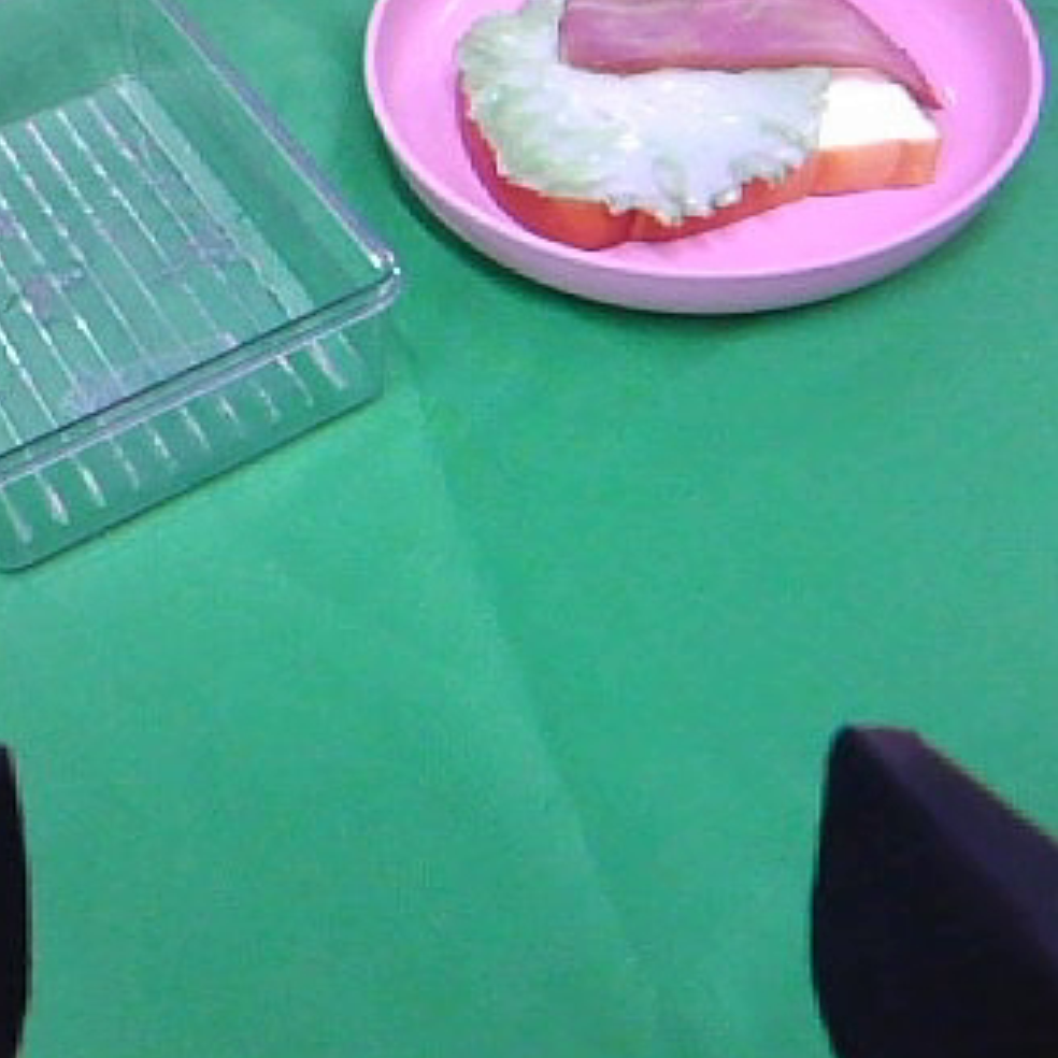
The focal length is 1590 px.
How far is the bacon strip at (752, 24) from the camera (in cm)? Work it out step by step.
Real size ≈ 10.5 cm
Endpoints: (565, 5), (892, 39)
Size in pixels = √((892 − 565)² + (39 − 5)²) = 329 px
Distance = focal length × real size ÷ size in pixels = 1590 × 10.5 ÷ 329 = 50.7 cm
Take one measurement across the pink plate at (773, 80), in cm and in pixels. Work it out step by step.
Real size ≈ 20.6 cm
Endpoints: (369, 80), (1043, 80)
Size in pixels = 1043 − 369 = 674 px
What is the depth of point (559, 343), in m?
0.47
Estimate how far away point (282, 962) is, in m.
0.36
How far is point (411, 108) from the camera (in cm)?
51.6
